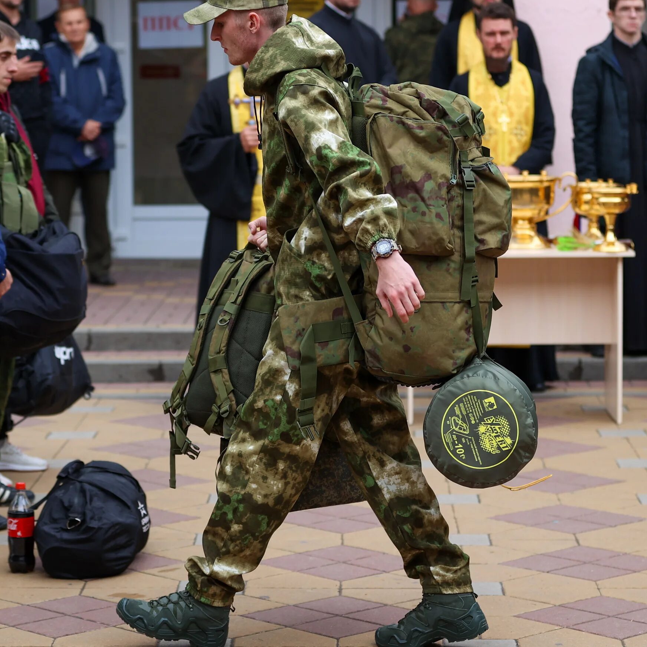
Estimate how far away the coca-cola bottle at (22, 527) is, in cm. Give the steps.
Edges: (19, 482), (21, 572)
Actual span ≈ 33.3 cm
Span in the image = √((21 − 19)² + (572 − 482)²) = 90 px
Focal length ≈ 1340 px
Depth = focal length × actual span / span in the image = 1340 × 33.3 / 90 = 495.8 cm
